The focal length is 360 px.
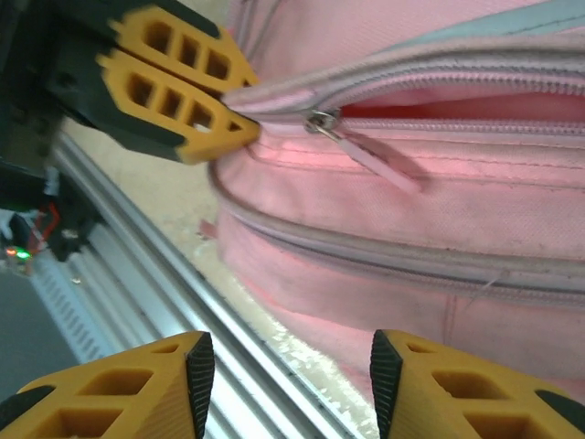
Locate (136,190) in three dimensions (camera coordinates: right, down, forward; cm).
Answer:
(-15.8, -2.7, 36.9)

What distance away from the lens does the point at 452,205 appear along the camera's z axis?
115 mm

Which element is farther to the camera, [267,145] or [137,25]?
[267,145]

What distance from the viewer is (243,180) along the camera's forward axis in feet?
0.525

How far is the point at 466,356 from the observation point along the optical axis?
75 millimetres

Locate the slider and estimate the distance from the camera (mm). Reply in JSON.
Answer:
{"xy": [322, 122], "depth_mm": 124}

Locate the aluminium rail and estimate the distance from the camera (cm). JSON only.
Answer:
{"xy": [174, 293], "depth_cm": 32.7}

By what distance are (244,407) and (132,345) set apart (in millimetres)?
128

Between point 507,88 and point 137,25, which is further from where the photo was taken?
point 137,25

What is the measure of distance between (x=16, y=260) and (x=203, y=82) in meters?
0.401

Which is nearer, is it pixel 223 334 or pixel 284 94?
pixel 284 94

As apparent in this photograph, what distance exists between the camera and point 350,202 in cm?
13.0

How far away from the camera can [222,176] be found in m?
0.171

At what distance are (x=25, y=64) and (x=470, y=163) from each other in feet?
0.488

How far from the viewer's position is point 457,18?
0.458 ft

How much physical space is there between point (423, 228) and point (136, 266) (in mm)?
307

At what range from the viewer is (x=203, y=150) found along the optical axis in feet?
0.477

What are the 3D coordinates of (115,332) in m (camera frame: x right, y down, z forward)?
(-0.169, 0.111, 0.346)

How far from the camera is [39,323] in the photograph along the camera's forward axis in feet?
1.289
